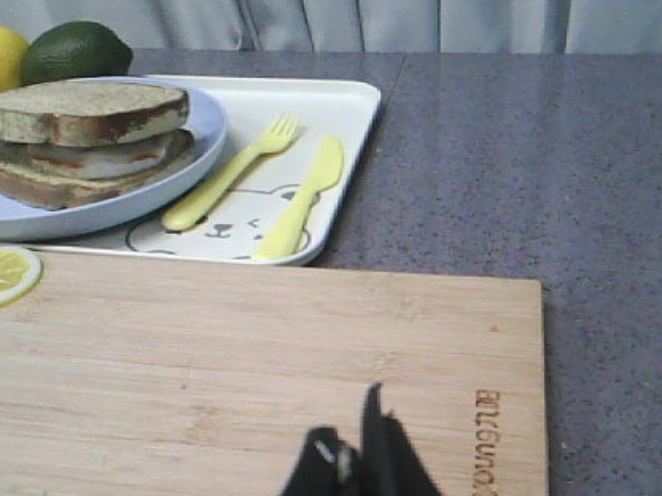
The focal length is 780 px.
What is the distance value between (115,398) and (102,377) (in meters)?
0.016

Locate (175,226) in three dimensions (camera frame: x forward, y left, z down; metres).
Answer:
(0.482, 0.095, -0.013)

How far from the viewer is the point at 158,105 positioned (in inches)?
19.10

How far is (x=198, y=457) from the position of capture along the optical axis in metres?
0.315

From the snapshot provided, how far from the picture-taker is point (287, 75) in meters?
0.697

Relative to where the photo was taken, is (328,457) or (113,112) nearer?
(328,457)

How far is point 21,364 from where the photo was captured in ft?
1.213

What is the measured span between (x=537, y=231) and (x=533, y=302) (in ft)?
0.304

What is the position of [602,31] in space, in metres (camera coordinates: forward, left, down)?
(0.683, -0.234, -0.187)

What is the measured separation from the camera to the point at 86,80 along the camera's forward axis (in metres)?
0.569

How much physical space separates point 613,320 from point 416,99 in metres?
0.297

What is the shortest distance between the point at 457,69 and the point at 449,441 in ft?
1.457

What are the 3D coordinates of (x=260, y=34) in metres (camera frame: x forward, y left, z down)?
(0.754, 0.067, -0.203)

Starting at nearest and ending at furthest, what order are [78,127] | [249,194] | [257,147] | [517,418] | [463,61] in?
[517,418] → [78,127] → [249,194] → [257,147] → [463,61]

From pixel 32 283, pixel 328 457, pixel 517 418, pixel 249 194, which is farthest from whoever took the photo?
pixel 249 194

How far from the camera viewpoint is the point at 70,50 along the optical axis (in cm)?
61.6

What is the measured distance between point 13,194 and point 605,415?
372 mm

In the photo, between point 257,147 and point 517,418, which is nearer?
point 517,418

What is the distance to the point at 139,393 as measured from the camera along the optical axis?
1.143 ft

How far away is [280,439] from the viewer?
32.0 cm

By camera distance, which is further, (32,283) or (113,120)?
(113,120)

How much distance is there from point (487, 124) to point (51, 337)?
1.158 ft

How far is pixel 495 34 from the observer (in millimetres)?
706
